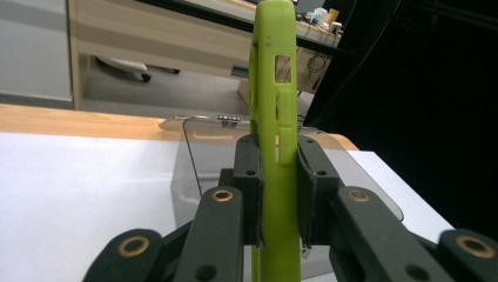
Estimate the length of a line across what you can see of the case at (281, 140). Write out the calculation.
Physical size ≈ 1.5 cm
Endpoints: (258, 141), (298, 140)
Size in pixels = √((298 − 258)² + (141 − 140)²) = 40 px
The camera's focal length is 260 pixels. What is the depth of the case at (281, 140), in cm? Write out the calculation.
Depth = focal length × physical size / size in pixels = 260 × 1.5 / 40 = 9.8 cm
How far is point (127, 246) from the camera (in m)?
0.06
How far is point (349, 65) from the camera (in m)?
1.38
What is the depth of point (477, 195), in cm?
103.7
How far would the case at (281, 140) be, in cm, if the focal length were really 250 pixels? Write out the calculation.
Depth = focal length × physical size / size in pixels = 250 × 1.5 / 40 = 9.4 cm
